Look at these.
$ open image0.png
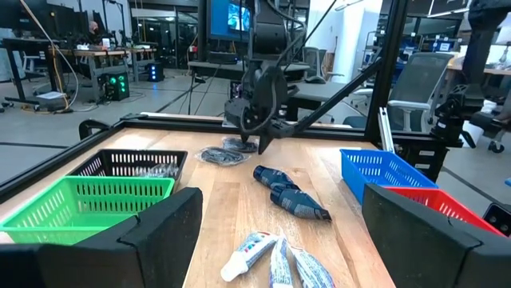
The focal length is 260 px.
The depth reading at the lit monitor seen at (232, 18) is 1.20 meters.
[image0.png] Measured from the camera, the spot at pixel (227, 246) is 0.33 meters away.
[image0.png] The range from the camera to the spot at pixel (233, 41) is 1.24 meters.
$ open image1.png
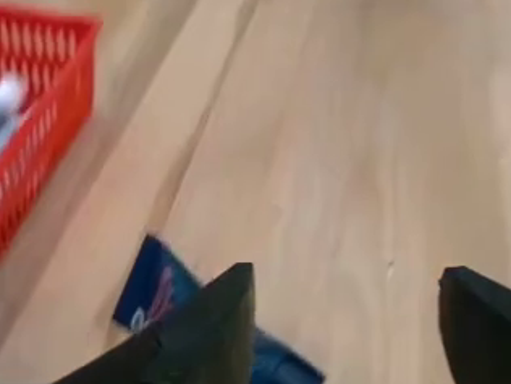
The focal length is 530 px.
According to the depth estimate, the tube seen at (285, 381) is 0.21 meters from the camera.
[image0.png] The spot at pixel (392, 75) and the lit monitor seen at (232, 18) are 0.81 meters apart.
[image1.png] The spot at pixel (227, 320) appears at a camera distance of 0.08 meters.
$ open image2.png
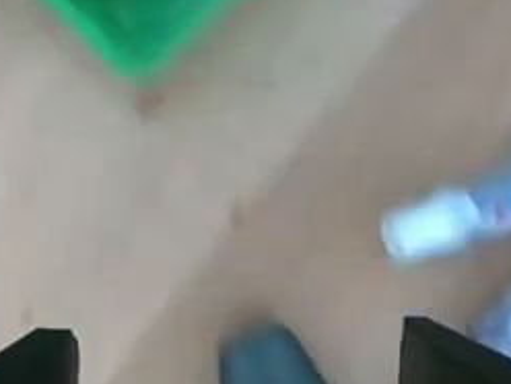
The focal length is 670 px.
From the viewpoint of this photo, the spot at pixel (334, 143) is 0.25 meters away.
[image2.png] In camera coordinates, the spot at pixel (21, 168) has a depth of 0.24 meters.
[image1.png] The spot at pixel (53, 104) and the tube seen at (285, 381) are 0.18 meters apart.
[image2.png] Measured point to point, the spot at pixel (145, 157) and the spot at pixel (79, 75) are 0.04 meters apart.
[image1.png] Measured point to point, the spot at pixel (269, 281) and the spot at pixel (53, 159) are 0.13 meters apart.
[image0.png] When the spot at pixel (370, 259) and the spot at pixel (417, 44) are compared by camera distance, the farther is the spot at pixel (417, 44).
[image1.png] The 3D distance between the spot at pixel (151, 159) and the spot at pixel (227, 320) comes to 0.24 meters.
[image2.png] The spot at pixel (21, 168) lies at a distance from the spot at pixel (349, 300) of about 0.13 meters.
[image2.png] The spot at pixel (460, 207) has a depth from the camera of 0.23 meters.
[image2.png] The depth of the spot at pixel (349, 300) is 0.25 meters.
